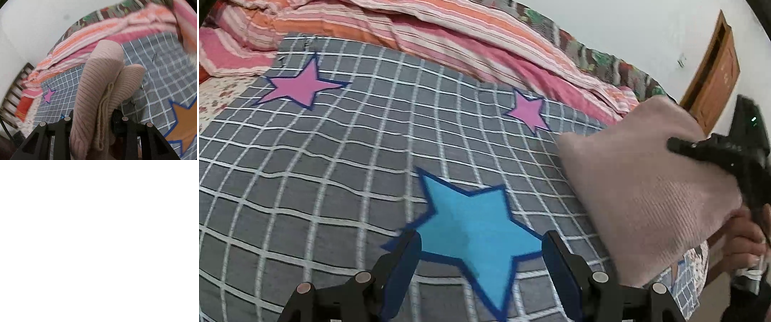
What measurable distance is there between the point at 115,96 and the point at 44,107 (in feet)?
1.849

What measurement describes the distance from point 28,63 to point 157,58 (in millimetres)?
1530

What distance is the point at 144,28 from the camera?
293 mm

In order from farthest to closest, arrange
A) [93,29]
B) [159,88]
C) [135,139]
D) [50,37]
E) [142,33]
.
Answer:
1. [50,37]
2. [93,29]
3. [142,33]
4. [159,88]
5. [135,139]

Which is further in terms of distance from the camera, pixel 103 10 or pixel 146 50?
pixel 103 10

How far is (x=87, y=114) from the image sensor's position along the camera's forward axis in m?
0.068

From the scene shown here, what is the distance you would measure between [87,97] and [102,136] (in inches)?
1.60

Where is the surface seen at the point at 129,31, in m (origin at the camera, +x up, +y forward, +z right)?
(0.227, 0.328, 0.148)

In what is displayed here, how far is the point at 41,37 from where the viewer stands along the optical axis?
2.066 feet

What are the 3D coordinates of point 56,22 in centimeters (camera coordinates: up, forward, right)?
(48.6, 50.6, -34.5)

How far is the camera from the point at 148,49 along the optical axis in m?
0.310

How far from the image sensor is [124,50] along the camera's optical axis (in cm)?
35.3

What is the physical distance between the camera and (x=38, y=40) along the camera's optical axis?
0.660 m

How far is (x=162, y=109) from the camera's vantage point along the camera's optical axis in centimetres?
16.6

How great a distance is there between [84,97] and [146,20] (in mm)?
434

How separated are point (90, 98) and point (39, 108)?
0.665 meters

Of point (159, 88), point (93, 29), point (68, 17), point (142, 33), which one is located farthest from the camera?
point (68, 17)

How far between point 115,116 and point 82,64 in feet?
1.410

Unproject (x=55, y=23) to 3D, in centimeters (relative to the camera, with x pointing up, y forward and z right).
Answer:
(48.3, 51.6, -36.3)

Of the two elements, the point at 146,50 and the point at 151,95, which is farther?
the point at 146,50

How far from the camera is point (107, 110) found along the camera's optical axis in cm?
8.3

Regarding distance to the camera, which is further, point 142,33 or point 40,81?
point 40,81

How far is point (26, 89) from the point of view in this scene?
0.732 m
